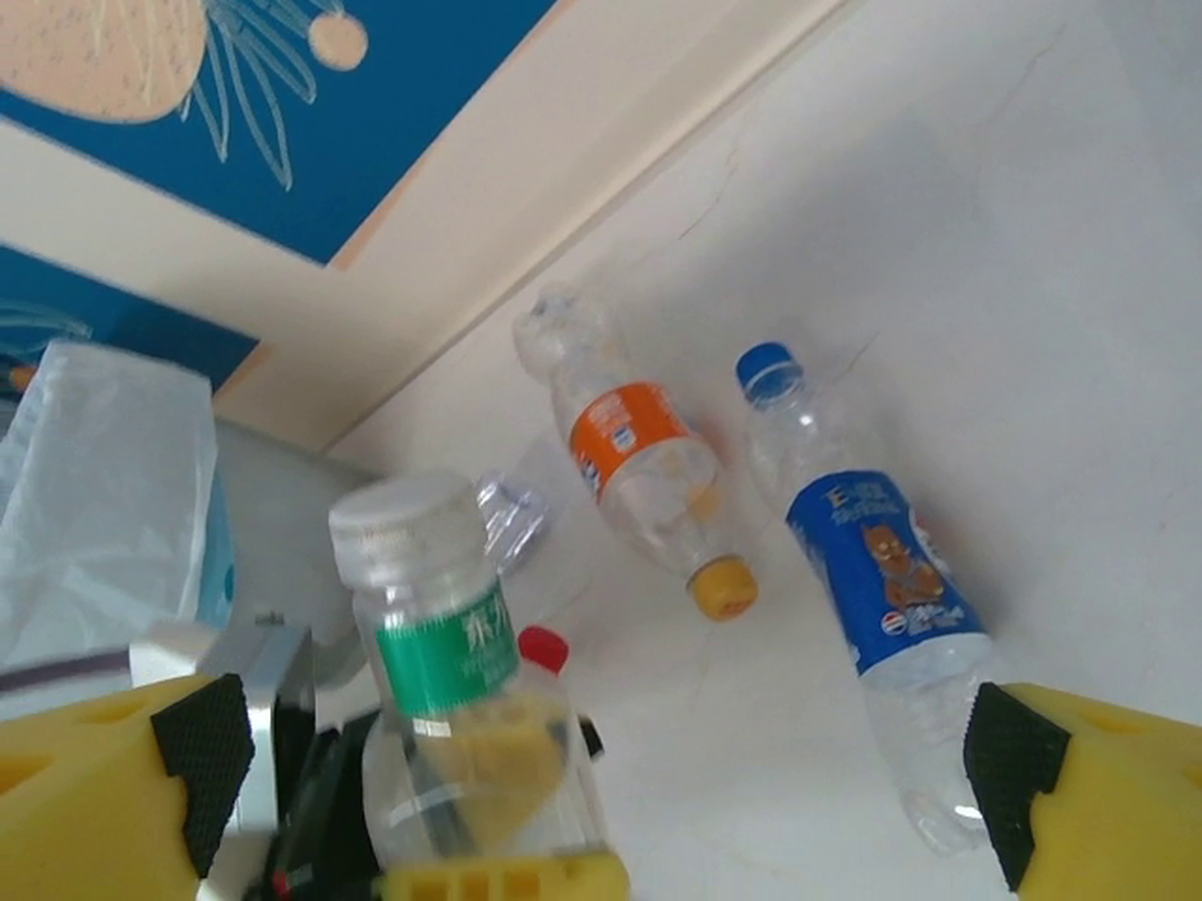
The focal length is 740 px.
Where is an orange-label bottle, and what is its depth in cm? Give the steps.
Position in the image: (631, 417)
Edge pixels: (576, 462), (667, 399)
Size in the image = sqrt((667 - 576)^2 + (462 - 399)^2) = 111 px
Physical size ≈ 6.1 cm
Distance from the camera = focal length * physical size / size in the image = 740 * 6.1 / 111 = 40.7 cm
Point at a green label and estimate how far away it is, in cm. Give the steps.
Position in the image: (444, 661)
Edge pixels: (389, 679), (512, 631)
Size in the image = sqrt((512 - 389)^2 + (679 - 631)^2) = 132 px
Physical size ≈ 3.5 cm
Distance from the camera = focal length * physical size / size in the image = 740 * 3.5 / 132 = 19.6 cm
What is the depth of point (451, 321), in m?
0.704
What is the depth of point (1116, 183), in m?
0.314
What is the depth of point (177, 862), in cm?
8.1
